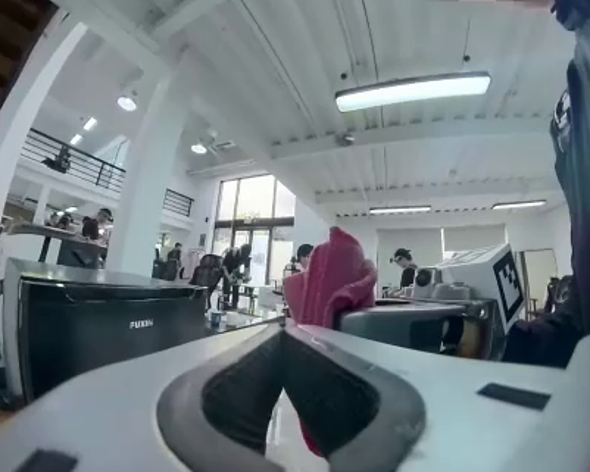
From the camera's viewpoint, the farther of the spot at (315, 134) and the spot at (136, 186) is the spot at (315, 134).
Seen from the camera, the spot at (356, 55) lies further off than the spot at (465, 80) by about 0.27 m.
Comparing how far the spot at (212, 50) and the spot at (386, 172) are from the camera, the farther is the spot at (386, 172).
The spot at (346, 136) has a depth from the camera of 1.99 m.
